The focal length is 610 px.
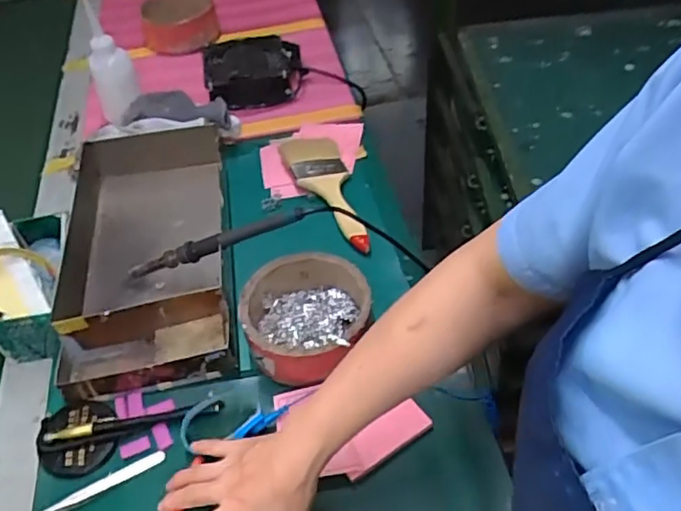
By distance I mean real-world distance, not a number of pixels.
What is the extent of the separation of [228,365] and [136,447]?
105 millimetres

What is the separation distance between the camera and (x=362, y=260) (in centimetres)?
67.0

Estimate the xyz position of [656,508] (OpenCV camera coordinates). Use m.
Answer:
(0.119, 0.095, 0.229)

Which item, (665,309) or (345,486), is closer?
(665,309)

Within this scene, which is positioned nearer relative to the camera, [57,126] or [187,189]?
[187,189]

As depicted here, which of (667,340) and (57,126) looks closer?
(667,340)

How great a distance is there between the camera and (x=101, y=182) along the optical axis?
76.8 centimetres

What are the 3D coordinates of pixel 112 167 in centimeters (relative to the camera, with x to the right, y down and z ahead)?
(-28.2, -10.8, 75.2)

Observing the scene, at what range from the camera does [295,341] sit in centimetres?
58.6

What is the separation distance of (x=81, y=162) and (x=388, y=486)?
0.525 metres

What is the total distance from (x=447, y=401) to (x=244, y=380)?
0.619 ft

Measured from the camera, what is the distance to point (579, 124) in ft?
3.021

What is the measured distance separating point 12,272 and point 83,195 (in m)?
0.204

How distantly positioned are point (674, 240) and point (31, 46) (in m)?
1.328

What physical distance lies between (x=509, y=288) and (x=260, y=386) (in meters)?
0.281

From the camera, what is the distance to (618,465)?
9.65 inches

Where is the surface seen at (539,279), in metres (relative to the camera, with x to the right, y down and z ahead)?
(0.121, 0.015, 0.372)

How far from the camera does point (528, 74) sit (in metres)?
1.021

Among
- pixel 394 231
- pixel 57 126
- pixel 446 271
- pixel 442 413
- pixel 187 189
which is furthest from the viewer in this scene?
pixel 394 231

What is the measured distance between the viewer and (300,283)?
629 mm

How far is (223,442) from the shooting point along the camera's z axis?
1.604 ft

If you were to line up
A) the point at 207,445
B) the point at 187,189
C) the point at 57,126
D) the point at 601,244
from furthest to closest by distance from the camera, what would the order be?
the point at 57,126
the point at 187,189
the point at 207,445
the point at 601,244

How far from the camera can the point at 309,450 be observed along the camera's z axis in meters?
0.430
